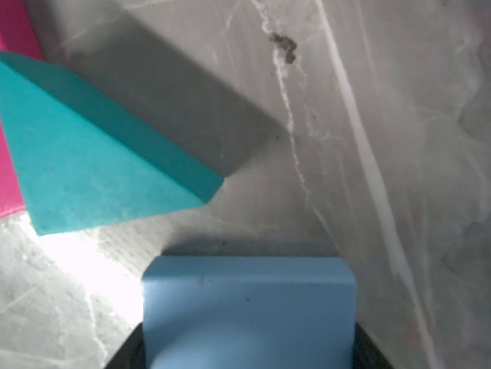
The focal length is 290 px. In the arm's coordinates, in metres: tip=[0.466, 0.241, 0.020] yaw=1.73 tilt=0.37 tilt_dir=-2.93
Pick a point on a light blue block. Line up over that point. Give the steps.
Light blue block: at (238, 315)
Going straight down, the gripper lands at: (246, 344)
Offset right in the image: about -0.003 m
Offset up in the image: about 0.017 m
Image right, in the arm's axes = (cos(yaw), sin(yaw)) = (cos(1.73), sin(1.73)) = (-0.159, 0.987)
Image up, in the arm's axes = (-sin(yaw), cos(yaw)) = (-0.987, -0.159)
Move = offset right * image right + offset up * image up = -0.003 * (-0.159, 0.987) + 0.017 * (-0.987, -0.159) = (-0.016, -0.006) m
Target = tip + move = (0.466, 0.241) + (-0.016, -0.006) = (0.450, 0.235) m
Length of the move = sqrt((-0.016)^2 + (-0.006)^2) = 0.017 m
Lined up already (within 0.02 m)? 0.017 < 0.02, so yes
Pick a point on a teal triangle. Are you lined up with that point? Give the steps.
Teal triangle: at (100, 171)
Going straight down, the gripper lands at: (246, 344)
Offset right in the image: about -0.035 m
Offset up in the image: about 0.054 m
Image right, in the arm's axes = (cos(yaw), sin(yaw)) = (cos(1.73), sin(1.73)) = (-0.159, 0.987)
Image up, in the arm's axes = (-sin(yaw), cos(yaw)) = (-0.987, -0.159)
Move = offset right * image right + offset up * image up = -0.035 * (-0.159, 0.987) + 0.054 * (-0.987, -0.159) = (-0.048, -0.043) m
Target = tip + move = (0.466, 0.241) + (-0.048, -0.043) = (0.418, 0.198) m
Length of the move = sqrt((-0.048)^2 + (-0.043)^2) = 0.064 m
Lined up (within 0.02 m)? 0.064 >= 0.02, so no
